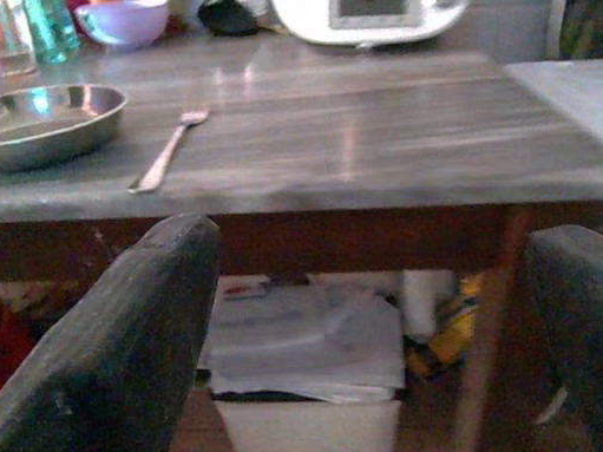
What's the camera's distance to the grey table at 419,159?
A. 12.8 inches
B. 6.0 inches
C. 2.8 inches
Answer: A
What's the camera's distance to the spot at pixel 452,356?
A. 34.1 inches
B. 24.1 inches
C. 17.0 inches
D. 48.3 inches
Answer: A
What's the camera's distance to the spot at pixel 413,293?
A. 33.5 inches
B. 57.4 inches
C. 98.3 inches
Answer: A
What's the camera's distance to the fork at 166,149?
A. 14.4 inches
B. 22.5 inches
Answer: A
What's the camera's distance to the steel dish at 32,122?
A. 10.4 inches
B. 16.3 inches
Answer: B
